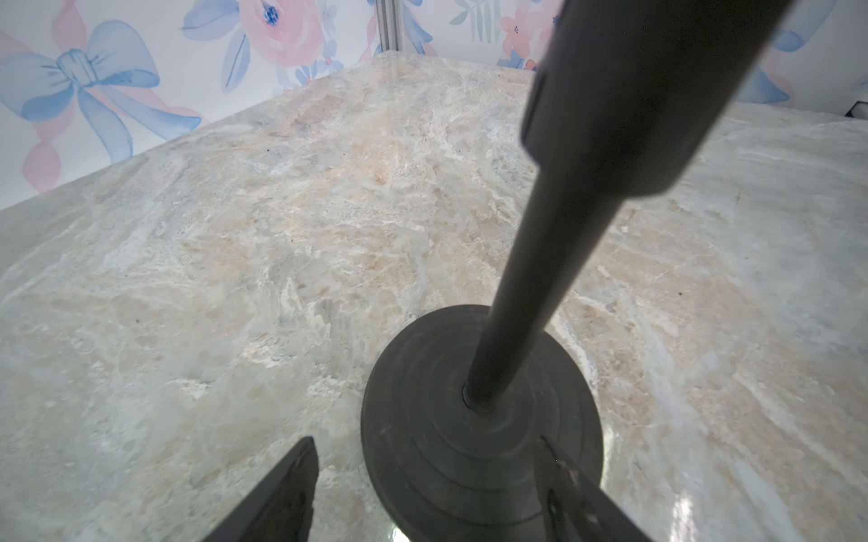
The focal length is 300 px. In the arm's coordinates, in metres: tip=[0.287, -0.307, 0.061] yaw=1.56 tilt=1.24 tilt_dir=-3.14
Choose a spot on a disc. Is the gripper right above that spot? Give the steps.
Disc: at (447, 458)
Going straight down, the gripper lands at: (434, 480)
Gap right in the picture ≈ 0.005 m
Gap up in the picture ≈ 0.007 m
Picture right, in the arm's axes = (cos(yaw), sin(yaw)) = (cos(1.56), sin(1.56)) = (0.011, 1.000)
Picture up, in the arm's axes = (-sin(yaw), cos(yaw)) = (-1.000, 0.011)
Move = gap right × picture right + gap up × picture up = 0.005 × (0.011, 1.000) + 0.007 × (-1.000, 0.011) = (-0.007, 0.005) m
New position = tip + move = (0.287, -0.307) + (-0.007, 0.005) = (0.280, -0.302) m
Distance to move = √((-0.007)² + 0.005²) = 0.009 m
Lined up (within 0.02 m)? 0.009 < 0.02, so yes
